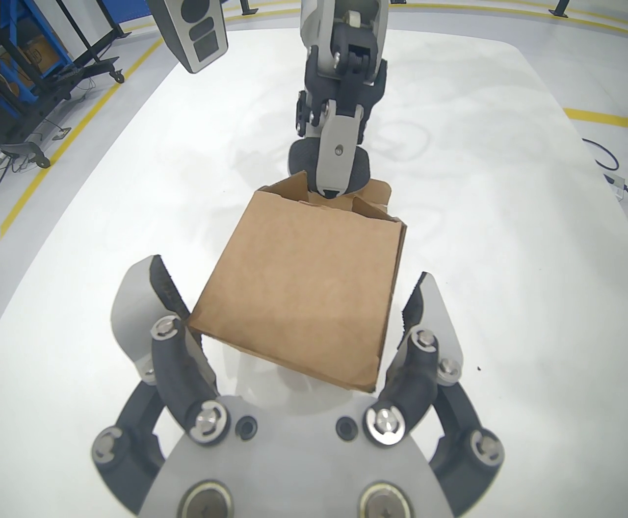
Input: How far is the brown carton at column 303, row 295 from where the picture was taken?
a) 185 mm
b) 98 mm
Output: b) 98 mm
Input: How far is the spot at pixel column 337, row 242 from where the picture was taken?
a) 109 mm
b) 52 mm
Output: a) 109 mm
Input: How far into the scene is the spot at pixel column 548, row 320, counting from the camera?
a) 93 mm
b) 284 mm
c) 163 mm
Output: c) 163 mm
Input: Give me the direct distance from the spot at pixel column 337, row 242 to the brown carton at column 303, row 295.
a) 7 mm
b) 30 mm
c) 15 mm
Output: b) 30 mm
Input: Which has the larger depth value, the spot at pixel column 480, row 168 or the spot at pixel column 509, row 41?
a) the spot at pixel column 480, row 168
b) the spot at pixel column 509, row 41
Output: b) the spot at pixel column 509, row 41
Input: What's the distance to the spot at pixel column 177, row 336 from the camera position?
a) 43 mm
b) 78 mm
Output: b) 78 mm
